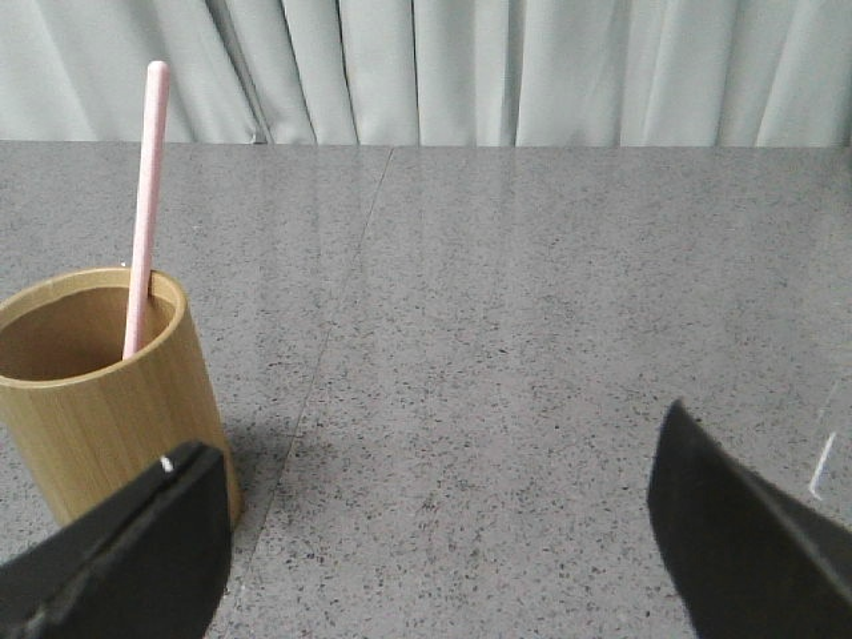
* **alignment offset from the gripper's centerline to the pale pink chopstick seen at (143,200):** 0.122 metres left, 0.014 metres up
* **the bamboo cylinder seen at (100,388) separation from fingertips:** 0.174 metres
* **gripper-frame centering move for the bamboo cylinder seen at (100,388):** 0.122 metres left, 0.043 metres down
